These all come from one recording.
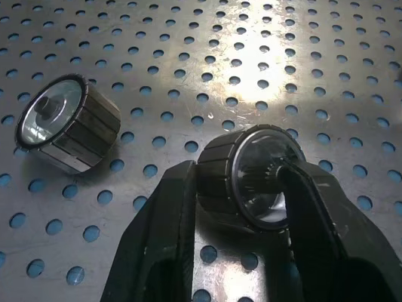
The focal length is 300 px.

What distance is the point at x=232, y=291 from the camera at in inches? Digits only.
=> 4.0
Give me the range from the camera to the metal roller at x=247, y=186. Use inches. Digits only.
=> 4.1
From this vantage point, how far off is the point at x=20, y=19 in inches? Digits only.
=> 7.4
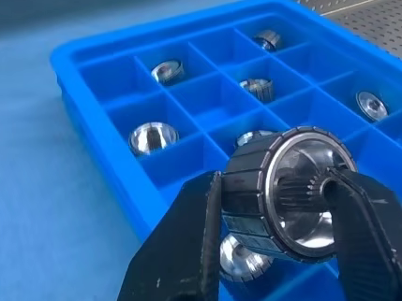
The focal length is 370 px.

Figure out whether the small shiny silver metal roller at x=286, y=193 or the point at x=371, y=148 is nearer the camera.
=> small shiny silver metal roller at x=286, y=193
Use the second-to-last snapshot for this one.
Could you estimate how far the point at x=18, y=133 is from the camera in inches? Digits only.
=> 4.6
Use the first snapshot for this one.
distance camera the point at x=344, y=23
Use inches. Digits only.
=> 7.2
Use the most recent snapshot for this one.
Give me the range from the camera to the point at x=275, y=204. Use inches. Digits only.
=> 3.7
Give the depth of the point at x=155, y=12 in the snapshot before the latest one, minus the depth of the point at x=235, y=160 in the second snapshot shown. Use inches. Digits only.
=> 3.3
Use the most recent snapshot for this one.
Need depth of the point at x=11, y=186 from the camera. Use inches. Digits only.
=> 10.6
